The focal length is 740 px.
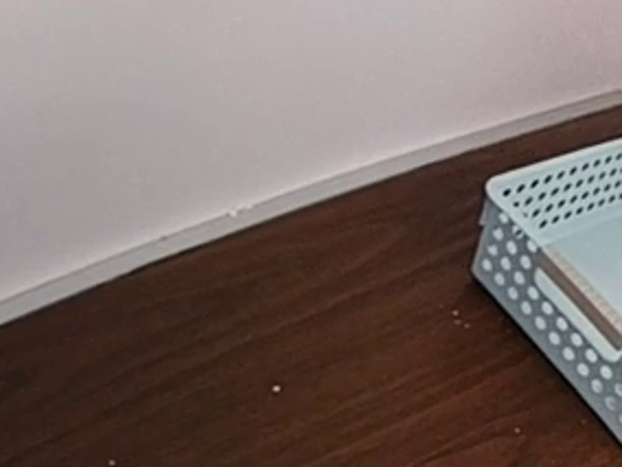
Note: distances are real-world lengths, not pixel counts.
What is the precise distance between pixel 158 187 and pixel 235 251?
7.2cm

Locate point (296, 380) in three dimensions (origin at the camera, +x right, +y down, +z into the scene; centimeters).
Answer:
(-0.9, 9.1, 45.3)

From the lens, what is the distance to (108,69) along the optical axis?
443 mm

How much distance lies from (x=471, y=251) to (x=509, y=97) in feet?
0.741

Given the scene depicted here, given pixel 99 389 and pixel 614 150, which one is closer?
pixel 99 389

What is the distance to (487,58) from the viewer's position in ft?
2.139

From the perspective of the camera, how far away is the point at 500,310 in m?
0.518

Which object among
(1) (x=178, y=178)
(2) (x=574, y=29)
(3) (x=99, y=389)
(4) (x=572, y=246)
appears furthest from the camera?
(2) (x=574, y=29)

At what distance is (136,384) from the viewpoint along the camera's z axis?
438 mm

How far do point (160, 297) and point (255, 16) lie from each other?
0.201 meters

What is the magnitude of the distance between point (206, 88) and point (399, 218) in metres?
0.184

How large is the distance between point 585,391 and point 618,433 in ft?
0.116

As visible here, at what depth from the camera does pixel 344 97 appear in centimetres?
58.0

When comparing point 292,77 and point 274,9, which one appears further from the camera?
point 292,77

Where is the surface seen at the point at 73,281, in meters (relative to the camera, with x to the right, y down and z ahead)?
(-0.166, 0.031, 0.498)

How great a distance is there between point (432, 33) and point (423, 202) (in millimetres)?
141

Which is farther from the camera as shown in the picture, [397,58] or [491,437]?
[397,58]

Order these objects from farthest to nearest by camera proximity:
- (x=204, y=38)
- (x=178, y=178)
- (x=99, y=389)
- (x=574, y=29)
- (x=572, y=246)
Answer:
(x=574, y=29)
(x=572, y=246)
(x=178, y=178)
(x=204, y=38)
(x=99, y=389)

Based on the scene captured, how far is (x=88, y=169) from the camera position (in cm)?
47.7

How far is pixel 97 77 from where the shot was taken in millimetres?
441

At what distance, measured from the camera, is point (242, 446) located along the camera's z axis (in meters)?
0.414

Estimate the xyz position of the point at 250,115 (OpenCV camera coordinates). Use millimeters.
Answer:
(-43, -87, 535)

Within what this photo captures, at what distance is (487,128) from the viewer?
715 mm
